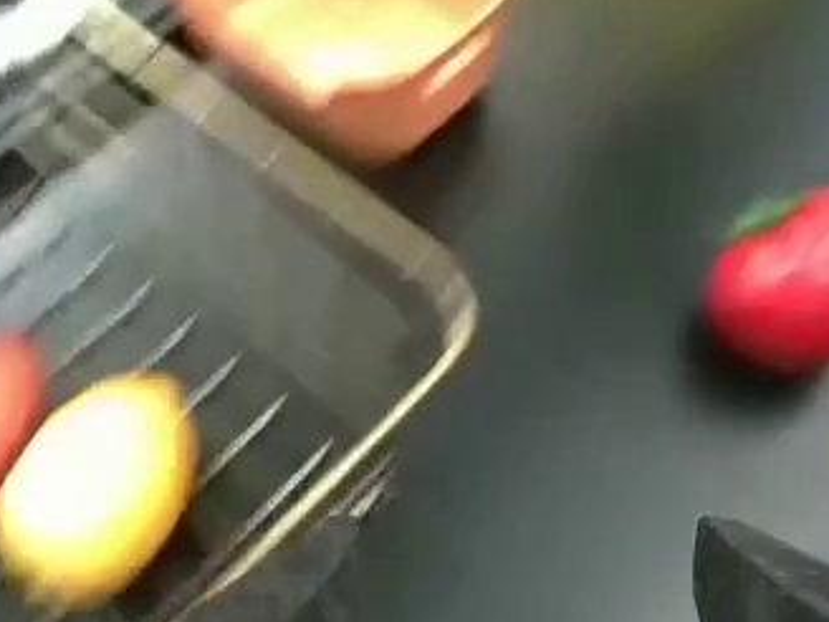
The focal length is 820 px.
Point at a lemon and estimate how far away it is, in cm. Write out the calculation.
Pixel: (87, 509)
Edges: (32, 442), (170, 530)
Size in the image = sqrt((170 - 32)**2 + (530 - 442)**2) = 164 px
Real size ~ 5.4 cm
Depth = focal length * real size / size in the image = 820 * 5.4 / 164 = 27.0 cm
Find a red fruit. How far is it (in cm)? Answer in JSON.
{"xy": [807, 281], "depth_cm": 29.1}
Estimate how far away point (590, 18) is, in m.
0.434
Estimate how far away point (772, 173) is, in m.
0.388
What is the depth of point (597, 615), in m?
0.301
